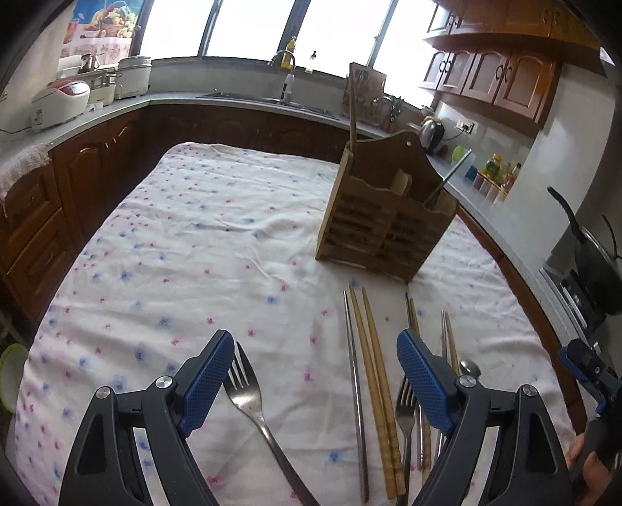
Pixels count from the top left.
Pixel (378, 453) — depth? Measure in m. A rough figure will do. 0.14 m.
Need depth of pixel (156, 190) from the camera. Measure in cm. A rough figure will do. 34 cm.
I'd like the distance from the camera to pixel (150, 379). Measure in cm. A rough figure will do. 14 cm.
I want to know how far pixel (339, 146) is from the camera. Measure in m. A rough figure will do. 1.22 m.
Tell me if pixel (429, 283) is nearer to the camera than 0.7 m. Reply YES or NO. YES.
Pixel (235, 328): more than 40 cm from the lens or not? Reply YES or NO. NO.
